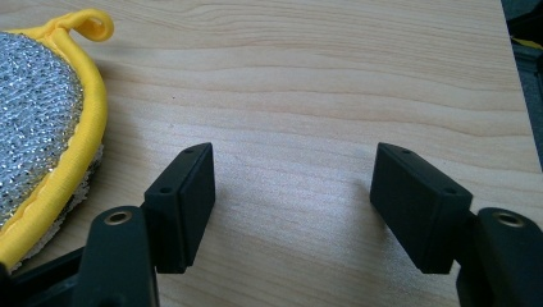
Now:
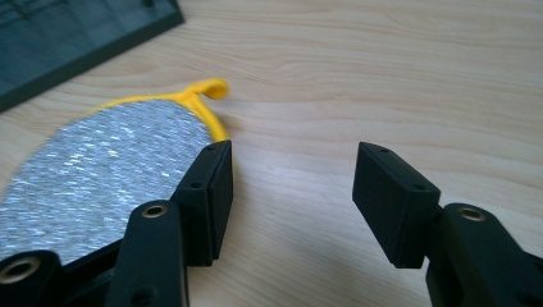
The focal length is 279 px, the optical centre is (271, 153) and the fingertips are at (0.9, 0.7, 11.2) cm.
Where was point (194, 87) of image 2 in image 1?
[60, 20]
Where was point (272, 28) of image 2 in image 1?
out of view
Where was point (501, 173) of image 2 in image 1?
[437, 121]
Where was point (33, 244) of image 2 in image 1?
out of view
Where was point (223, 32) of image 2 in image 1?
out of view
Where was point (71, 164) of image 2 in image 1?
out of view
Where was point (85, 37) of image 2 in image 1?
out of view
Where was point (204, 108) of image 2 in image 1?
[74, 48]
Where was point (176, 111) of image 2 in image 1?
[29, 50]
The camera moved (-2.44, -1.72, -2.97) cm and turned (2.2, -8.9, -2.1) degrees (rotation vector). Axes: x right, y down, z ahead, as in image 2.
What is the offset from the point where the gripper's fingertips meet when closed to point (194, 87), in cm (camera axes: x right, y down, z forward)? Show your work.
In image 1: (60, 20)
Lens distortion: small
Corrected for the turn = (60, 20) rotated by (-2.2, 8.9, 2.1) degrees = (128, 38)
Shift in x = 128 - 194 = -66 px
Pixels from centre = 128 - 271 = -143 px
Depth = (focal length * move right - pixels from centre * move ahead) / shift = (279 * (-2.44) - (-143) * (-2.97)) / (-66) = (-680.76 - 424.71) / (-66) = -1105.47 / (-66) = 16.7 cm
Right of the camera = (x - centre x) * depth / focal length = (194 - 271) * 16.7 / 279 = -4.6 cm
Down from the camera = (y - centre y) * depth / focal length = (87 - 153) * 16.7 / 279 = -4.0 cm
From the fingertips = (right, down, depth) - fingertips = (-4.6, -4.0, 16.7) - (0.9, 0.7, 11.2) = (-5.5, -4.7, 5.5) cm
Between the fingers? no
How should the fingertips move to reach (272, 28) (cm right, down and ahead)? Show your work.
In image 1: out of view, so can't triangulate
Estimated depth: about 22.7 cm
Right of the camera = (x - centre x) * depth / focal length = (272 - 271) * 22.7 / 279 = 0.1 cm
Down from the camera = (y - centre y) * depth / focal length = (28 - 153) * 22.7 / 279 = -10.2 cm
From the fingertips = (right, down, depth) - fingertips = (0.1, -10.2, 22.7) - (0.9, 0.7, 11.2) = (-0.8, -10.9, 11.5) cm
Between the fingers? no
